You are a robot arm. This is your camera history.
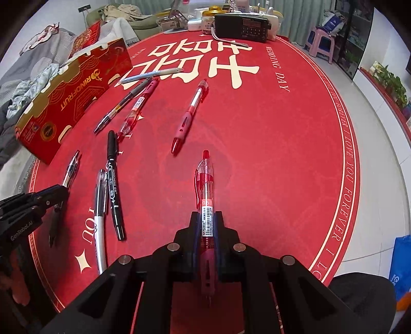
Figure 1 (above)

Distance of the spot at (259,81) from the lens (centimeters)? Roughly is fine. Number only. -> 21
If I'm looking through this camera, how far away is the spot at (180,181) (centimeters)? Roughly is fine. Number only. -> 15
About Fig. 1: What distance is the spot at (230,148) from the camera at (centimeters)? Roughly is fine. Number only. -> 16
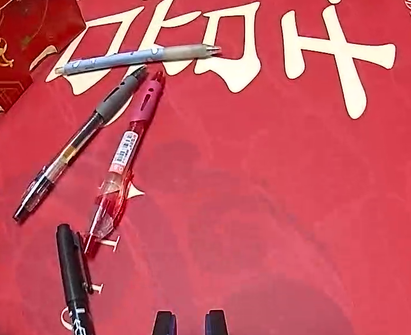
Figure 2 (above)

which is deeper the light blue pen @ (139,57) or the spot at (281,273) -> light blue pen @ (139,57)
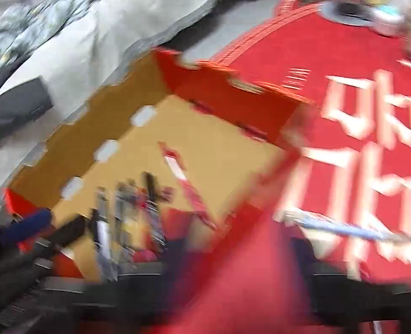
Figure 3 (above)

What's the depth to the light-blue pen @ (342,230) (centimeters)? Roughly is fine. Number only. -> 22
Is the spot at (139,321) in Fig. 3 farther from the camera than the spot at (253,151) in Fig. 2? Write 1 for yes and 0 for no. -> 0
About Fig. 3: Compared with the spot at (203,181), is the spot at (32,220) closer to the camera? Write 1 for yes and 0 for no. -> 1
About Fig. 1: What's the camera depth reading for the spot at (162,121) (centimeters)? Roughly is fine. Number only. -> 18
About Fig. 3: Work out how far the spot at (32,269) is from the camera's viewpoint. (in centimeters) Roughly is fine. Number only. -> 11
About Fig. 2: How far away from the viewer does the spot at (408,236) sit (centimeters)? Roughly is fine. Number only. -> 16
